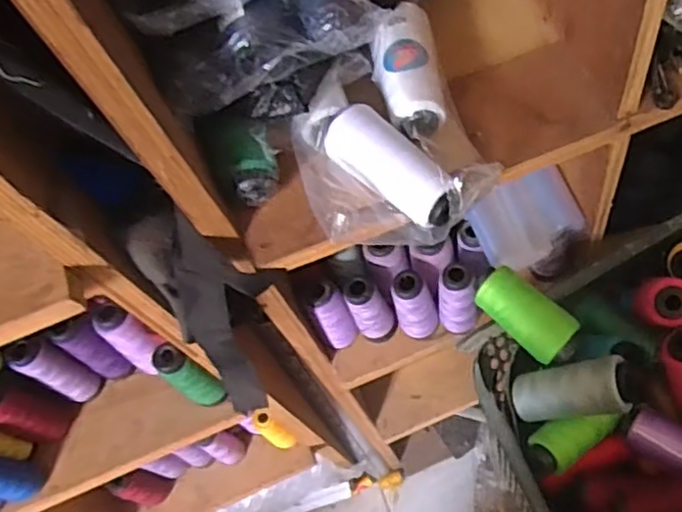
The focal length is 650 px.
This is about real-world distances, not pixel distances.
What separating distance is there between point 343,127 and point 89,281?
0.740 ft

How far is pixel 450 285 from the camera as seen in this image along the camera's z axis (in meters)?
0.679

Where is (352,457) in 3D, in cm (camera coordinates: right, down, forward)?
(2.3, 38.1, 120.5)

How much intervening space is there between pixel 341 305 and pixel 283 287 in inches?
2.88

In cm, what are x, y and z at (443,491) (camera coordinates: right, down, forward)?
(20.8, 48.1, 126.1)

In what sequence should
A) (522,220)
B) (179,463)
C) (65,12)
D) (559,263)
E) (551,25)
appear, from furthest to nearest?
(179,463), (559,263), (522,220), (551,25), (65,12)

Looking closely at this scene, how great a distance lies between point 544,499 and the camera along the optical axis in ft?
1.799

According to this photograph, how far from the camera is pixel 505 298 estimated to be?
0.598 metres

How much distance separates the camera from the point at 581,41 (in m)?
0.527

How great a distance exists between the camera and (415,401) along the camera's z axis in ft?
3.383

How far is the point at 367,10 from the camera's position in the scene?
1.518 ft

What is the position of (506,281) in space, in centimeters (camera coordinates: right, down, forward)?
(15.9, 2.4, 60.4)

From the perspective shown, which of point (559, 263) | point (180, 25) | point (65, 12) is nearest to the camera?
point (65, 12)

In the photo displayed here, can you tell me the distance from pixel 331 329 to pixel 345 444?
50.6 cm

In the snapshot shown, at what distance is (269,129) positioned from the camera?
55.4 centimetres

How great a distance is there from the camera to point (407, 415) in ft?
3.402

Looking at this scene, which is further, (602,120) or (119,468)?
(119,468)

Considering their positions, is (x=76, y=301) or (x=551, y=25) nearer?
(x=76, y=301)

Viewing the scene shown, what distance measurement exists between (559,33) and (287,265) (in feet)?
1.010

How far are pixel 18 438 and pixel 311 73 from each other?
0.533 metres

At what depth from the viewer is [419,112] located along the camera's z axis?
518mm

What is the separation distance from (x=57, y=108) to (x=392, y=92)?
0.754 ft

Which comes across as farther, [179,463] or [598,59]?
[179,463]
